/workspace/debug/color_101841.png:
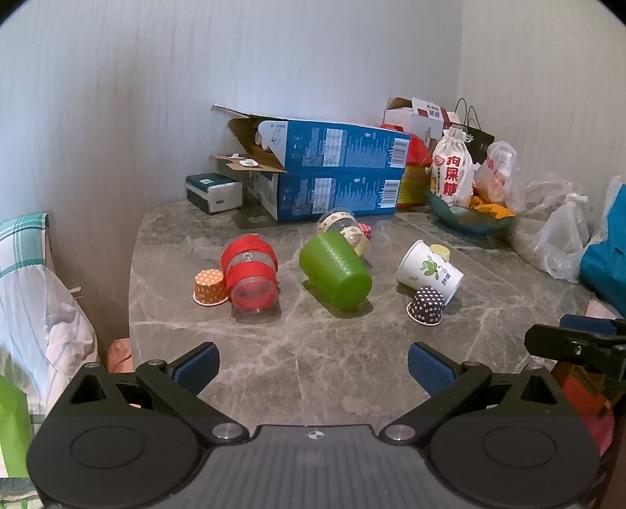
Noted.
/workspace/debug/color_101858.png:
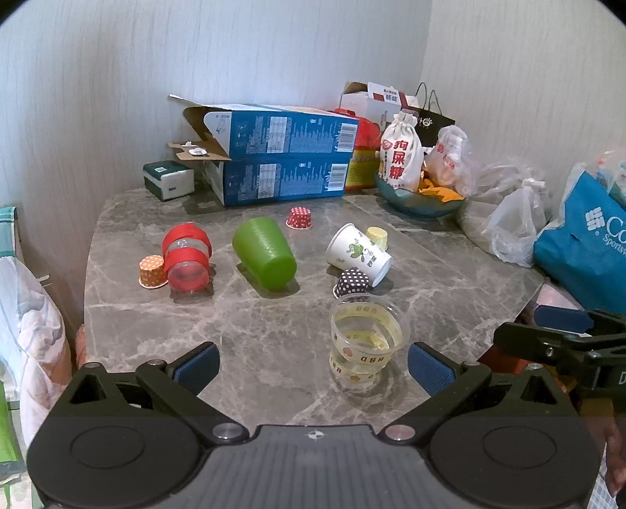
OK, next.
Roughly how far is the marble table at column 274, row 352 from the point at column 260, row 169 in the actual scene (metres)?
0.390

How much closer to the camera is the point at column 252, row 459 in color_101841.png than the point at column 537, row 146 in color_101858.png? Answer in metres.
0.589

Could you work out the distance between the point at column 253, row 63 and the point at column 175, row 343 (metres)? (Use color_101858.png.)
0.711

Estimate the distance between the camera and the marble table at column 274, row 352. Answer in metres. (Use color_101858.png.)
0.292

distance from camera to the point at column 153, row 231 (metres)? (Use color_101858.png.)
0.455

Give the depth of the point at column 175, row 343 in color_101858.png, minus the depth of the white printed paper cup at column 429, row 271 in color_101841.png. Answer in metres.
-0.070

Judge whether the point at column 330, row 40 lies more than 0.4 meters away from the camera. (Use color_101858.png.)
yes

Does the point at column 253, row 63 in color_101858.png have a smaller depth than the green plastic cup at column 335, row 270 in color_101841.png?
no

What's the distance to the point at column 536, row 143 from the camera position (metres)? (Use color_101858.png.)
0.639

